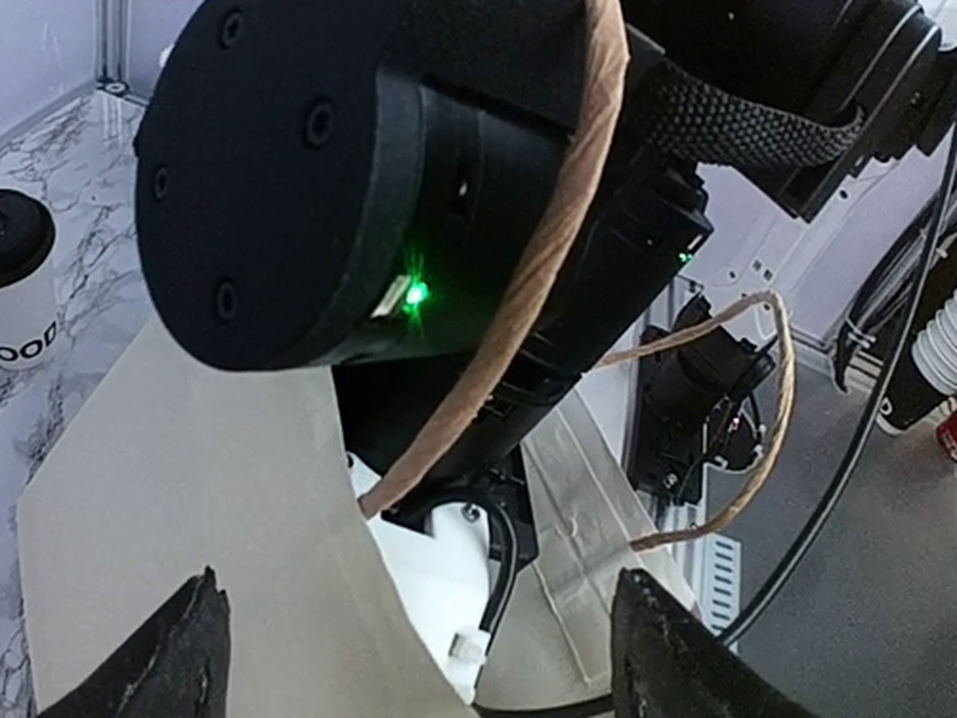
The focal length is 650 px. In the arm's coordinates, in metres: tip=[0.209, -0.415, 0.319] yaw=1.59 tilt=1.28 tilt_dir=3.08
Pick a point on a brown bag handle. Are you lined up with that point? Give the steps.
Brown bag handle: at (575, 195)
Spot straight below the gripper: below the image
Error right in the image ~ 0.009 m
Error up in the image ~ 0.038 m
Image right, in the arm's axes = (cos(yaw), sin(yaw)) = (cos(1.59), sin(1.59)) = (-0.019, 1.000)
Image up, in the arm's axes = (-sin(yaw), cos(yaw)) = (-1.000, -0.019)
Move = error right * image right + error up * image up = 0.009 * (-0.019, 1.000) + 0.038 * (-1.000, -0.019) = (-0.038, 0.008) m
Goal = tip + move = (0.209, -0.415) + (-0.038, 0.008) = (0.171, -0.407) m
Distance to move = sqrt((-0.038)**2 + 0.008**2) = 0.039 m
Lined up (within 0.02 m)? 0.039 >= 0.02, so no
